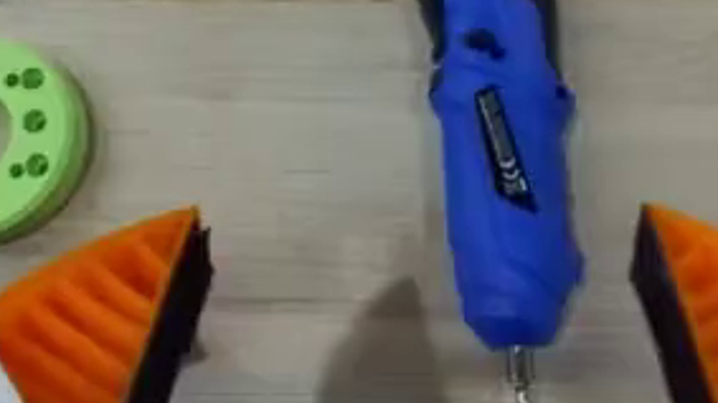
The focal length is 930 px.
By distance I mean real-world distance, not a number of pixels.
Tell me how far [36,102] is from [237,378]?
0.470 ft

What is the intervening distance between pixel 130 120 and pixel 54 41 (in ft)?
0.177

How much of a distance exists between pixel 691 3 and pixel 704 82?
3.6cm

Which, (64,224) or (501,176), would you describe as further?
(64,224)

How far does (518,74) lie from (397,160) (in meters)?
0.068

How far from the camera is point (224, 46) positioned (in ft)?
1.357

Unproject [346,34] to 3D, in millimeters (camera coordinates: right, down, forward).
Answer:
(-5, -74, 408)

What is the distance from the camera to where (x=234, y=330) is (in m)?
0.387

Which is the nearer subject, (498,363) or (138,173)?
(498,363)

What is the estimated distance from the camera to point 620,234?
0.375 metres

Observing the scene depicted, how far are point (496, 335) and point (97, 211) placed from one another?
0.180 meters

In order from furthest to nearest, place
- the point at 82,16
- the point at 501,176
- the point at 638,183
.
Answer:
the point at 82,16
the point at 638,183
the point at 501,176

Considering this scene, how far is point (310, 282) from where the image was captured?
0.387 m

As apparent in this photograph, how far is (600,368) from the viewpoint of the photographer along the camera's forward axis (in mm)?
365

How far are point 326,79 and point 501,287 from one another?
0.128 metres

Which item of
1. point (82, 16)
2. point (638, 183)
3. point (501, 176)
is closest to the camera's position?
point (501, 176)

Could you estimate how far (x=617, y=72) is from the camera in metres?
0.389

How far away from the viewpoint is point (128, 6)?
0.424m

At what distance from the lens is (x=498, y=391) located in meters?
0.368

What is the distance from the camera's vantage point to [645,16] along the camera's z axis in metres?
0.392

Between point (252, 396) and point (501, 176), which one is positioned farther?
point (252, 396)

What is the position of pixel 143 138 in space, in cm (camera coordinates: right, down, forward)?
(-9.4, -2.8, 40.9)

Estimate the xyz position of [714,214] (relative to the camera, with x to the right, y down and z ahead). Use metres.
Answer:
(0.144, 0.005, 0.371)
